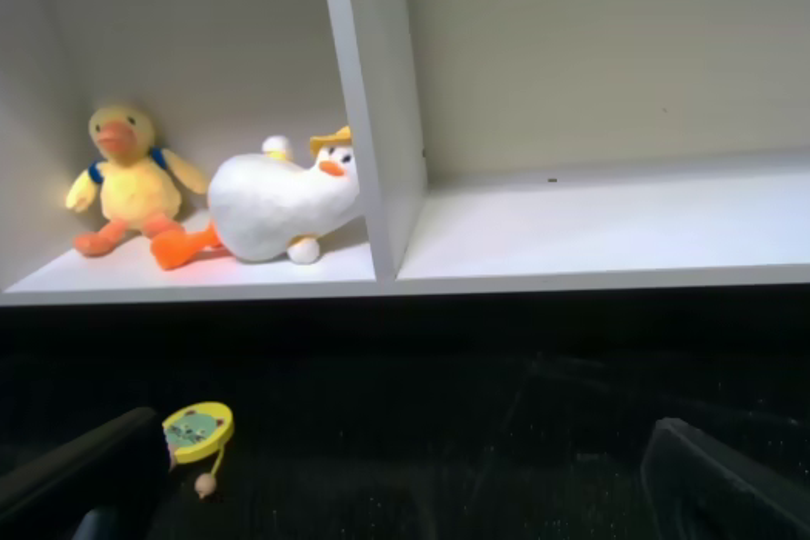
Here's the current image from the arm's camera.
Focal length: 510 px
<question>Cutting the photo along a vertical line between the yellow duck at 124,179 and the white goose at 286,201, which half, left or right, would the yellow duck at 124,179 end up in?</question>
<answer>Left</answer>
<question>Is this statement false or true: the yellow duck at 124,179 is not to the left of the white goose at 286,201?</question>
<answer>False</answer>
